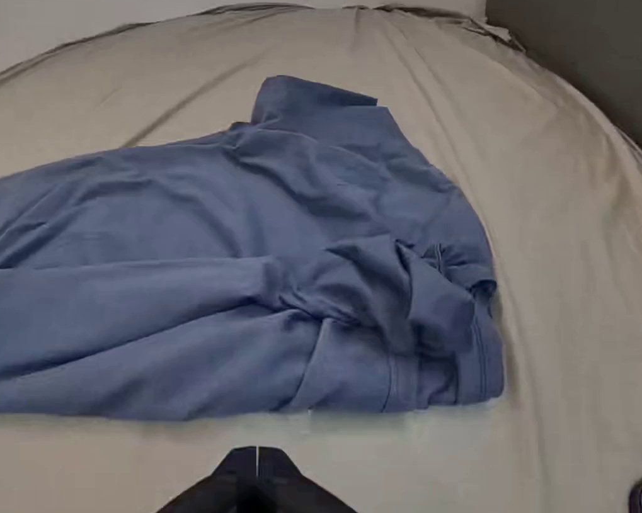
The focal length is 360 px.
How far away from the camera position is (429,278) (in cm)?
23.0

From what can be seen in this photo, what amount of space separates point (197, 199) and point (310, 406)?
204mm

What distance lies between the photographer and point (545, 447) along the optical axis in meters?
0.175

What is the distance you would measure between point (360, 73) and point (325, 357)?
486 millimetres

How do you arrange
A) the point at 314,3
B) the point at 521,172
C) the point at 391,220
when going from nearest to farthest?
the point at 391,220, the point at 521,172, the point at 314,3

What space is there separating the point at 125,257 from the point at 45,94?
2.222 feet

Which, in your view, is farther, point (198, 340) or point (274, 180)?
point (274, 180)

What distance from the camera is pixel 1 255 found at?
0.257 m

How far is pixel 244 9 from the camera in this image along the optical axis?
993 mm

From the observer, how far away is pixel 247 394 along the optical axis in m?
0.191

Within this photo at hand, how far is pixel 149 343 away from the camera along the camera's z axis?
0.210 m

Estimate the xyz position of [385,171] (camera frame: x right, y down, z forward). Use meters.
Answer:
(0.060, -0.078, 0.323)

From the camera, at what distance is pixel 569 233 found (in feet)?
0.997

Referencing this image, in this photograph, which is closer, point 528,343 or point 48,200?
point 528,343

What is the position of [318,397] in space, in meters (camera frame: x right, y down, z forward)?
(0.000, 0.078, 0.189)

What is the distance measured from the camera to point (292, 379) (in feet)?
0.647

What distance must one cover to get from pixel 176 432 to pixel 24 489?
4.47 inches

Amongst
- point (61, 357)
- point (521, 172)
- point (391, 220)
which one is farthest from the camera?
point (521, 172)

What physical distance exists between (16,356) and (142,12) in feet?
4.097

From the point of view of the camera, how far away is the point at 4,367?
186mm

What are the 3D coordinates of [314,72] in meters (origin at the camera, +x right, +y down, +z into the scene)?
(0.000, -0.293, 0.531)

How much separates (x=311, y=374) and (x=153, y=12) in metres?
1.305

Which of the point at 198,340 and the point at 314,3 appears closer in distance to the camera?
the point at 198,340
